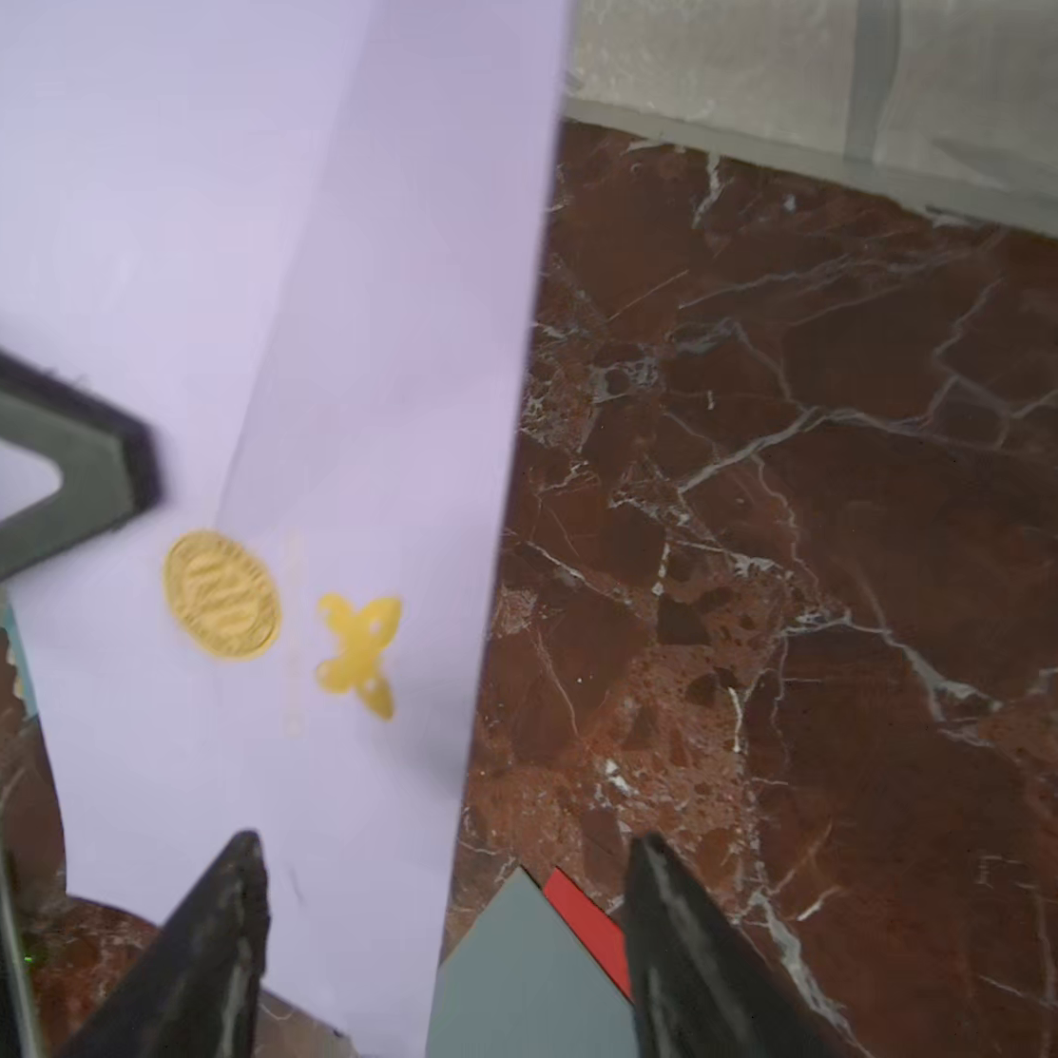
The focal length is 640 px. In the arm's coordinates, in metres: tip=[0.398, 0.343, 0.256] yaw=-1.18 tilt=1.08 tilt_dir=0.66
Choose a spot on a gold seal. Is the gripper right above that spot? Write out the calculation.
Gold seal: at (217, 580)
Going straight down, the gripper lands at: (688, 896)
Error right in the image ≈ -0.039 m
Error up in the image ≈ 0.042 m
Image right, in the arm's axes = (cos(yaw), sin(yaw)) = (cos(-1.18), sin(-1.18)) = (0.381, -0.925)
Image up, in the arm's axes = (-sin(yaw), cos(yaw)) = (0.925, 0.381)
Move = error right × image right + error up × image up = -0.039 × (0.381, -0.925) + 0.042 × (0.925, 0.381) = (0.024, 0.052) m
Target = tip + move = (0.398, 0.343) + (0.024, 0.052) = (0.422, 0.395) m
Length of the move = √(0.024² + 0.052²) = 0.057 m
Lined up (within 0.02 m)? 0.057 ≥ 0.02, so no
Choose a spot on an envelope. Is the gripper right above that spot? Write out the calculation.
Envelope: at (236, 113)
Going straight down, the gripper lands at: (688, 896)
Error right in the image ≈ 0.000 m
Error up in the image ≈ 0.079 m
Image right, in the arm's axes = (cos(yaw), sin(yaw)) = (cos(-1.18), sin(-1.18)) = (0.381, -0.925)
Image up, in the arm's axes = (-sin(yaw), cos(yaw)) = (0.925, 0.381)
Move = error right × image right + error up × image up = 0.000 × (0.381, -0.925) + 0.079 × (0.925, 0.381) = (0.073, 0.030) m
Target = tip + move = (0.398, 0.343) + (0.073, 0.030) = (0.471, 0.373) m
Length of the move = √(0.073² + 0.030²) = 0.079 m
Lined up (within 0.02 m)? 0.079 ≥ 0.02, so no
